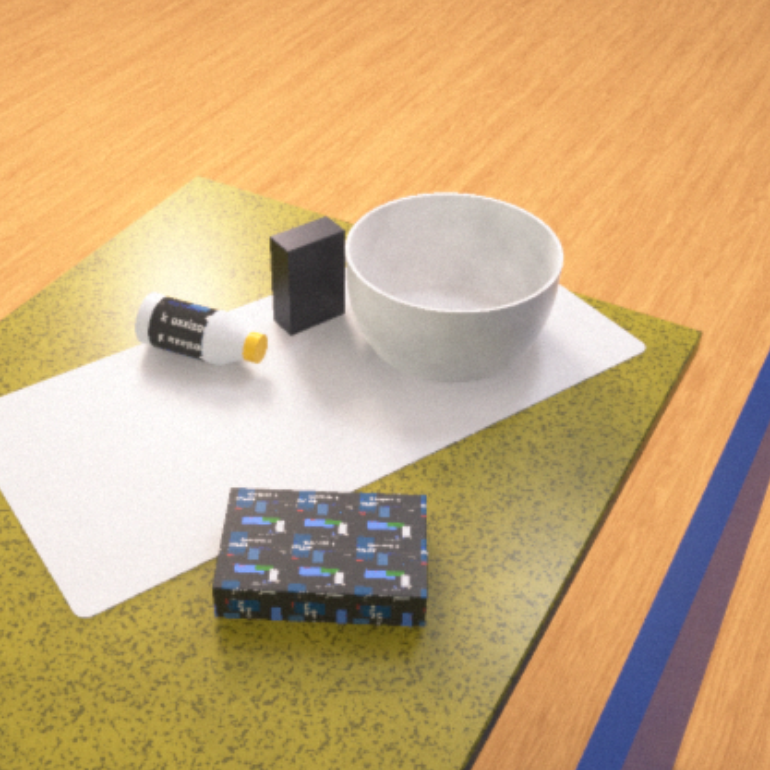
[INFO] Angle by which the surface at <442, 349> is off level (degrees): 81 degrees
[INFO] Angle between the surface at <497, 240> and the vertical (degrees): 8 degrees
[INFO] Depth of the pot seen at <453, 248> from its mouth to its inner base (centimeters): 10 centimeters
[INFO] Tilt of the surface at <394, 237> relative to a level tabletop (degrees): 83 degrees
